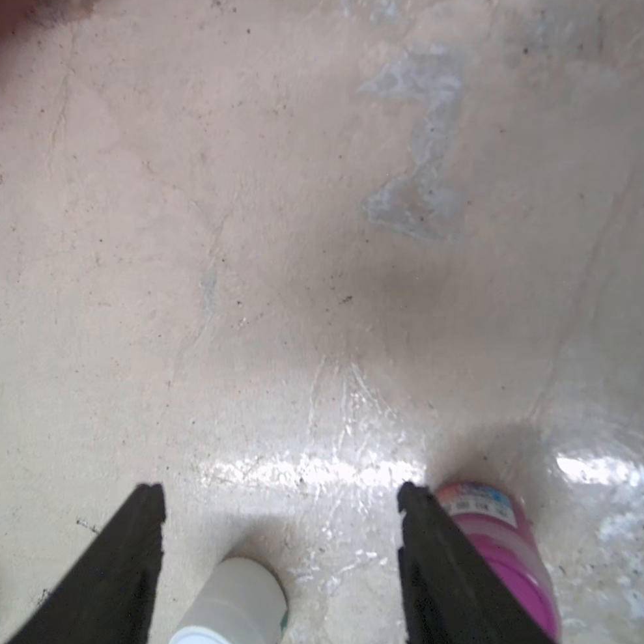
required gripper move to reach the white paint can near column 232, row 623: 0.016 m left, 0.075 m down, 0.018 m forward
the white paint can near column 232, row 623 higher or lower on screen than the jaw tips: lower
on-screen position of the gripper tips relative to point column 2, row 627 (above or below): above
